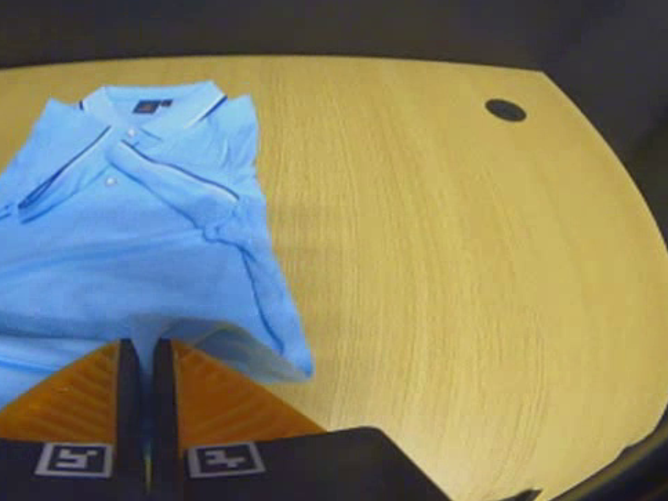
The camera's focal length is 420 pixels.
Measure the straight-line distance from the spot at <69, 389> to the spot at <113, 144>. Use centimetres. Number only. 38.5
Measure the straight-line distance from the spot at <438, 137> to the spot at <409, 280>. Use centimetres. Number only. 24.5
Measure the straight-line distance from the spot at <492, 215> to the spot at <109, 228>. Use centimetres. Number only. 40.4
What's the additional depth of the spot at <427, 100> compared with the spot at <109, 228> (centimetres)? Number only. 22.9
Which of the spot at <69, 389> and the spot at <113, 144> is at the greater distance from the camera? spot at <113, 144>
